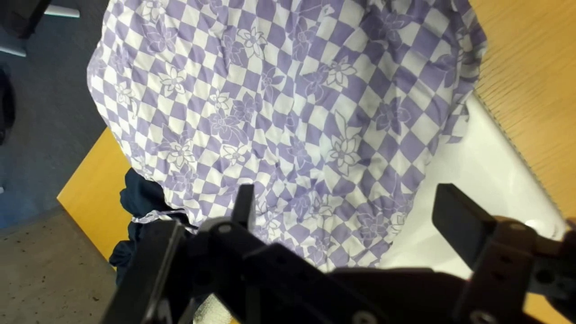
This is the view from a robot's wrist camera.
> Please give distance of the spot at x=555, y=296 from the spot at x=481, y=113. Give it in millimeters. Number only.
157
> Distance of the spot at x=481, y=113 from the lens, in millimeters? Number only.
238
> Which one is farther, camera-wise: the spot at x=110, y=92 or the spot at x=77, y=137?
spot at x=77, y=137
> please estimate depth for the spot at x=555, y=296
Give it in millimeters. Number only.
113
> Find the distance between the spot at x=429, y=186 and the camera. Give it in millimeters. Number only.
271
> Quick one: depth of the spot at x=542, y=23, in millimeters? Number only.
224
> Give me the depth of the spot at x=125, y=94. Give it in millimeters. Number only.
346
